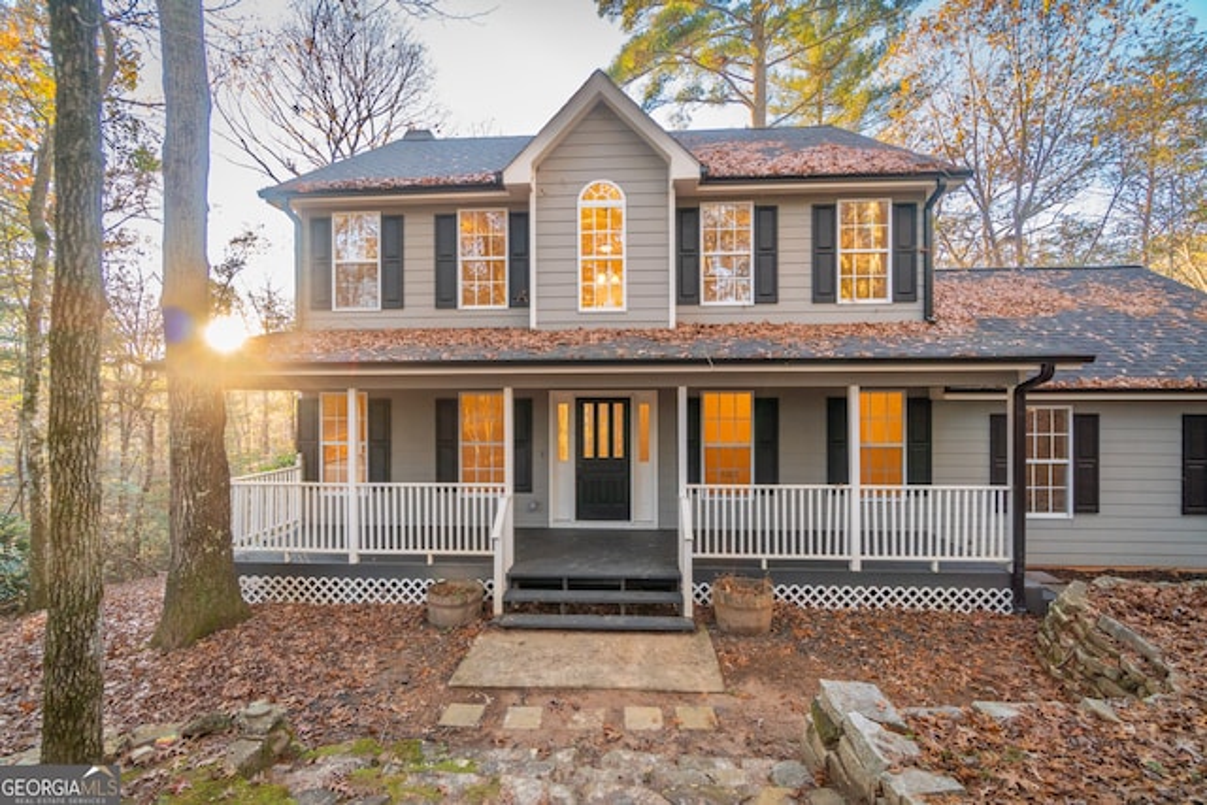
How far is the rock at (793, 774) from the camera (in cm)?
348.0
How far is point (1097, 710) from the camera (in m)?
3.488
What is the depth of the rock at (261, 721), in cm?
361.5
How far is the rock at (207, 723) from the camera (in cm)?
383.0
